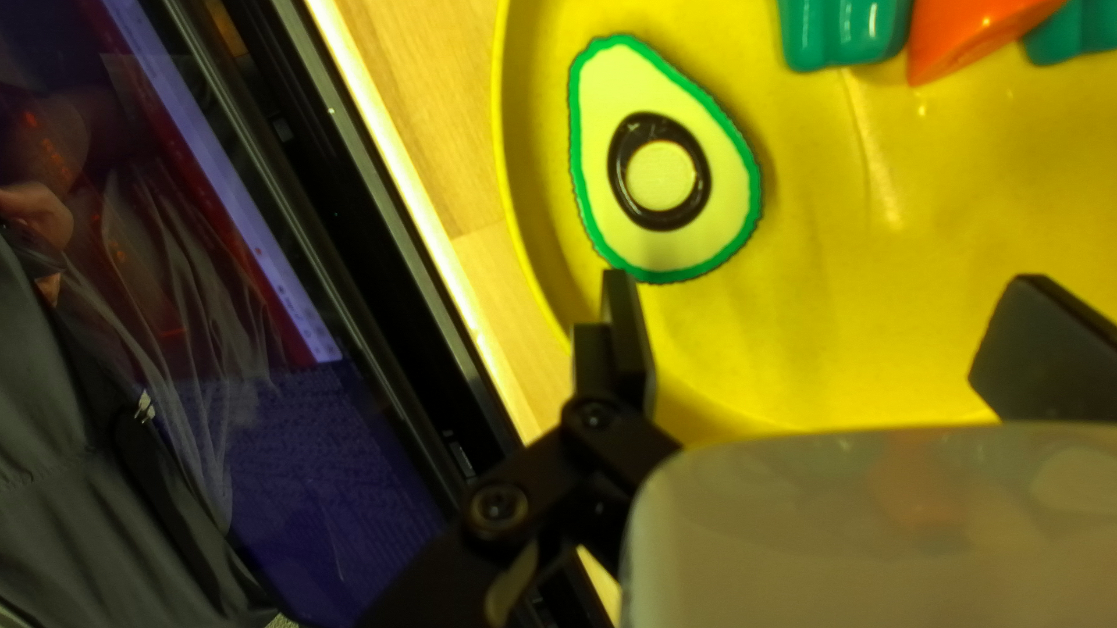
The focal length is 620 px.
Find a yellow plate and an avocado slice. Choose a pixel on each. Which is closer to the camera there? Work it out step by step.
Yellow plate: pixel (860, 361), depth: about 20.8 cm
Avocado slice: pixel (722, 175), depth: about 16.5 cm
Depths: 16.5 < 20.8
Answer: avocado slice
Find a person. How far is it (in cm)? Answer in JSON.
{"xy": [69, 465], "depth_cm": 47.5}
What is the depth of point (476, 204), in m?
0.192
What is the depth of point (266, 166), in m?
0.168
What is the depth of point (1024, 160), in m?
0.185
